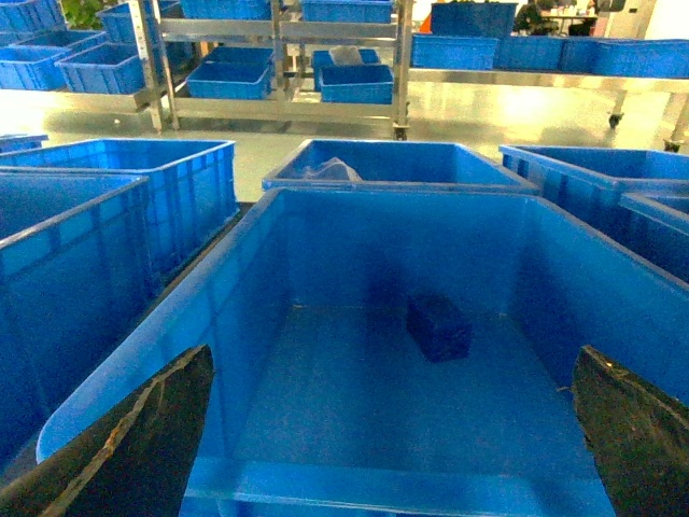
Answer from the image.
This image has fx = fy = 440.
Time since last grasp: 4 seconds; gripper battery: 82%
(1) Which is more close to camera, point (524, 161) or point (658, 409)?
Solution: Point (658, 409).
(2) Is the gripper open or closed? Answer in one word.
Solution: Open
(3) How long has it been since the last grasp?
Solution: It has been 4 seconds since the last grasp.
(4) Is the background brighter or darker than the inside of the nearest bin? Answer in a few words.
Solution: The background is brighter
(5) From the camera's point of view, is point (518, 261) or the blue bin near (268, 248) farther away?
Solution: Point (518, 261).
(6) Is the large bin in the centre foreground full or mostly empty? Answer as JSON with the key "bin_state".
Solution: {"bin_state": "mostly empty"}
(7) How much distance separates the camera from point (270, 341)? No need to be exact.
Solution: Approximately 462 millimeters.
